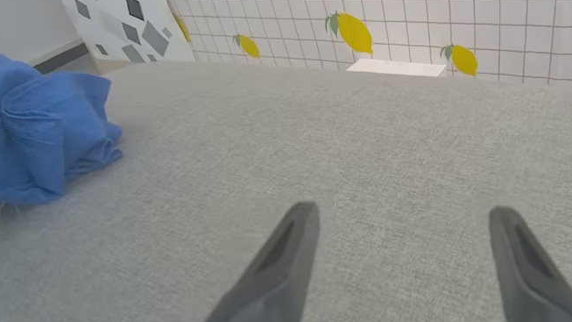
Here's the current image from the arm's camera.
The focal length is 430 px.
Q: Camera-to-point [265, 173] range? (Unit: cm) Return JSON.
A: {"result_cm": 29.6}
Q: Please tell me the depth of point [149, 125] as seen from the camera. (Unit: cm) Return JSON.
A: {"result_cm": 41.1}
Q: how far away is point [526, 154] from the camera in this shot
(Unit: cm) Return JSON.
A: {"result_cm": 23.9}
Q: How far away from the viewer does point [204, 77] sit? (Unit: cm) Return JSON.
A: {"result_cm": 50.0}
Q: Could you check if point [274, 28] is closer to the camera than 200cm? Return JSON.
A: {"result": true}
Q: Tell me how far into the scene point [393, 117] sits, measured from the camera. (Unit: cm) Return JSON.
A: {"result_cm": 31.8}
